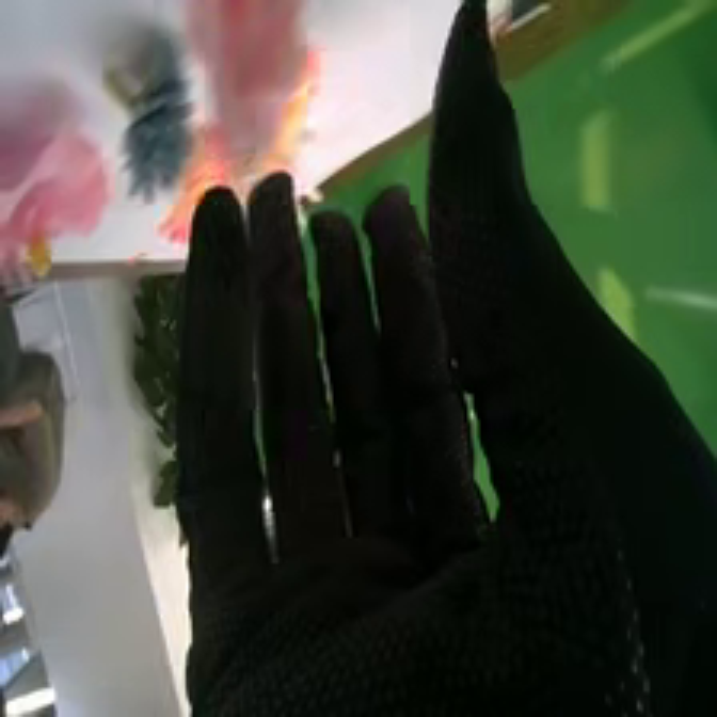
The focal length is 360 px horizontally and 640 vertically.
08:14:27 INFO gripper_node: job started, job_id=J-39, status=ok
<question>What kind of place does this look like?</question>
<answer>Indoors, in a bright room</answer>
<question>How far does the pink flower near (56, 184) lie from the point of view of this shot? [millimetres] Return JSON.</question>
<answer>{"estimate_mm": 144}</answer>
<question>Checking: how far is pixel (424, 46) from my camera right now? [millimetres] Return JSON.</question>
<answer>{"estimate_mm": 235}</answer>
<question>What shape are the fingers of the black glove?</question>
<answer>Long with rounded tips</answer>
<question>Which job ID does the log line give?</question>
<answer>The job ID in the log line is J-39.</answer>
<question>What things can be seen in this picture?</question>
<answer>A black glove, blurry pink and blue-grey shapes, green leaves, a green surface</answer>
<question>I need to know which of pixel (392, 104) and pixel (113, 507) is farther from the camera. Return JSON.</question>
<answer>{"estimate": "pixel (113, 507)"}</answer>
